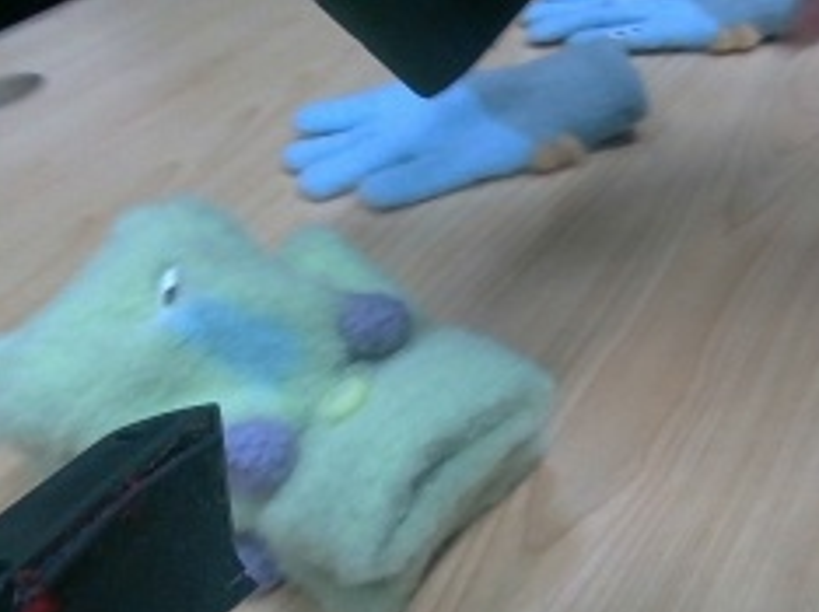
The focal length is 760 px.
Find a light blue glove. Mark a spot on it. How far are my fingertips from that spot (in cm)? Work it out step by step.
Where the fingertips would meet: pixel (572, 467), depth ≈ 11.4 cm
Light blue glove: pixel (400, 145), depth ≈ 27.6 cm
Forward = object depth − fingertip depth = 27.6 − 11.4 = 16.2 cm
Right of the fingertips ≈ -4.9 cm
Down from the fingertips ≈ -10.7 cm
Distance = √(forward² + right² + down²) = √(16.2² + (-4.9)² + (-10.7)²) = 20.0 cm
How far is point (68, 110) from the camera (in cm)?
36.6
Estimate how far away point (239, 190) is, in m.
0.29
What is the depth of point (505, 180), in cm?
26.9
